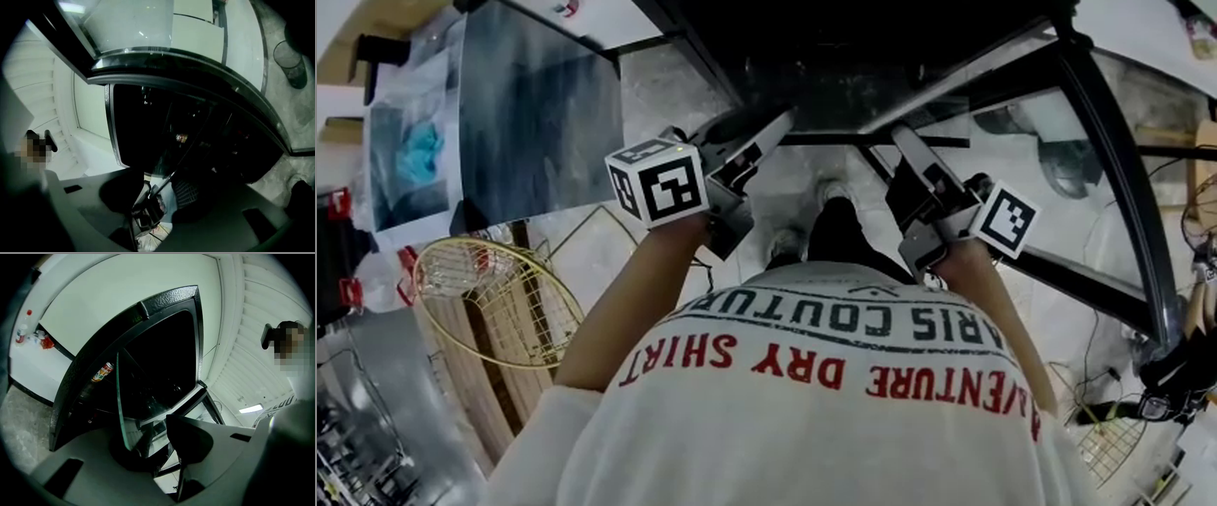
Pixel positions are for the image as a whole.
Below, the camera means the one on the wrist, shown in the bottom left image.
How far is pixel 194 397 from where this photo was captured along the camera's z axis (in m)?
0.303

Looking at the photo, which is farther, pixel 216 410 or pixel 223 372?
pixel 223 372

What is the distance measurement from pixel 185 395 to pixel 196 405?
0.071 m

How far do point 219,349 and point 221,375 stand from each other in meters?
1.148

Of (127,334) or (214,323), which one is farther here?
(214,323)

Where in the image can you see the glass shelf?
[119, 402]

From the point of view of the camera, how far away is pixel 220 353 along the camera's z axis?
147.5cm

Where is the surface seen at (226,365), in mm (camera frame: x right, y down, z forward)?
(2004, -384, 1703)

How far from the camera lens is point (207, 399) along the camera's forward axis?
0.957 ft

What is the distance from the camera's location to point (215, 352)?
1543 mm

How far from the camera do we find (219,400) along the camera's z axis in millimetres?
2674

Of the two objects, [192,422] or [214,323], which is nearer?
[192,422]

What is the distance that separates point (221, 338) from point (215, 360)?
28.34 inches

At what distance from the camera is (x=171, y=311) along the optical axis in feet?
0.251

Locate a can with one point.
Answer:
(102,373)

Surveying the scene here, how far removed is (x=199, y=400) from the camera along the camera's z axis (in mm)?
288

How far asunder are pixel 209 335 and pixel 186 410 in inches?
53.35

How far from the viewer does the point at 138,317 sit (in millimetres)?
67

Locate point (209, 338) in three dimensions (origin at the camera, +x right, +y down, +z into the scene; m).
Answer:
(0.914, -0.710, 1.062)
